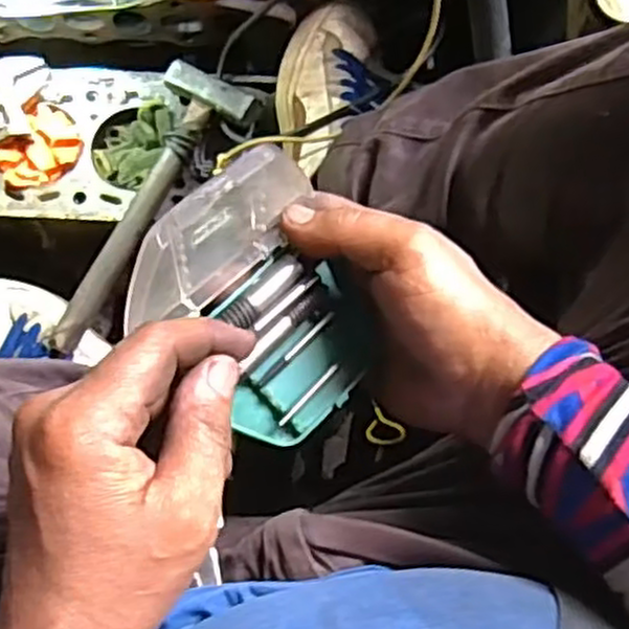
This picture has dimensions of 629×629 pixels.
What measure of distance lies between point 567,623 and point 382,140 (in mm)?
321

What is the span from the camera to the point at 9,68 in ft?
2.189

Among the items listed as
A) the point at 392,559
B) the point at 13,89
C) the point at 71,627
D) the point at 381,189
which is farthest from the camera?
the point at 13,89

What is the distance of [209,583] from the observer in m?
0.362

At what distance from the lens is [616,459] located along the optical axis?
297mm

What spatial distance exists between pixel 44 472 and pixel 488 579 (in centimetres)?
17.0

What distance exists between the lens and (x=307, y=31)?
653mm

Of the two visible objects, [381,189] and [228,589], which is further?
[381,189]

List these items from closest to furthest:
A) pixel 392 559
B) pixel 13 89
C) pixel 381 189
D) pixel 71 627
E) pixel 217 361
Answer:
1. pixel 71 627
2. pixel 217 361
3. pixel 392 559
4. pixel 381 189
5. pixel 13 89

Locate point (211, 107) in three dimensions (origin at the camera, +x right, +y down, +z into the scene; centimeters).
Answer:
(-8.8, -17.5, 65.0)

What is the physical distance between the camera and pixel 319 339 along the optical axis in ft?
1.170

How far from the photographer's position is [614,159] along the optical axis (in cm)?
36.9

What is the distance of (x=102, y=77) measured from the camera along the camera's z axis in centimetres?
67.9

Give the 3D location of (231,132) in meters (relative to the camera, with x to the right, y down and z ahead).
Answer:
(-0.072, -0.156, 0.661)

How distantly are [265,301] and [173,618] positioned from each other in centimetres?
14.3

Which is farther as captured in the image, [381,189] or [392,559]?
[381,189]

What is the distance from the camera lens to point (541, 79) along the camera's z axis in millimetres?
428

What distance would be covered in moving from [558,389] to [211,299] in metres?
0.145

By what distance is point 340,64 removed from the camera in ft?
2.094

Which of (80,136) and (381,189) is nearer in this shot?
(381,189)

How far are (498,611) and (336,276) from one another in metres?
0.157

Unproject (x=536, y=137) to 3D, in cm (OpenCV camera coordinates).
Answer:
(11.3, -9.2, 41.0)
